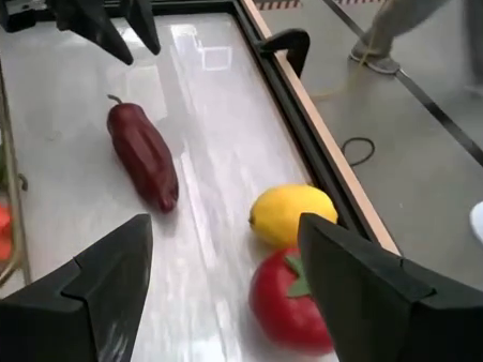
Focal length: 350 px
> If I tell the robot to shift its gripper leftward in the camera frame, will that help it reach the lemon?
no
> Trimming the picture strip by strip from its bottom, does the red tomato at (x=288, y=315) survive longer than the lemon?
no
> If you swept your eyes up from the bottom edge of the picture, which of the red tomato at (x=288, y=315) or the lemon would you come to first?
the red tomato
